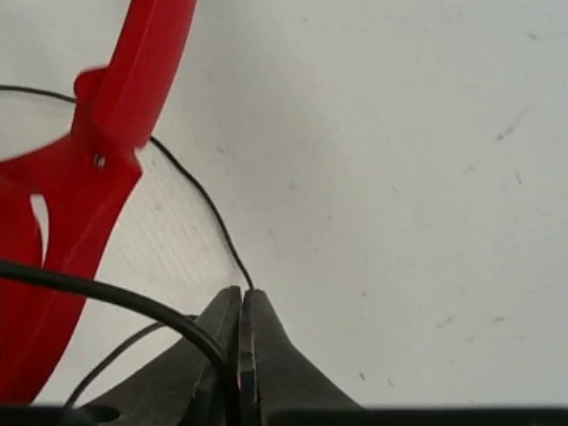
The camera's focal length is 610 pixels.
[INFO] pixel x=536, y=85 depth from viewpoint (mm): 425
[INFO] depth reading for pixel x=492, y=38 (mm): 411
[INFO] pixel x=114, y=315 depth (from camera) (mm): 326
[INFO] pixel x=515, y=134 depth estimate (mm): 421
[INFO] real distance pixel x=515, y=134 to pixel x=114, y=315 (mm): 287
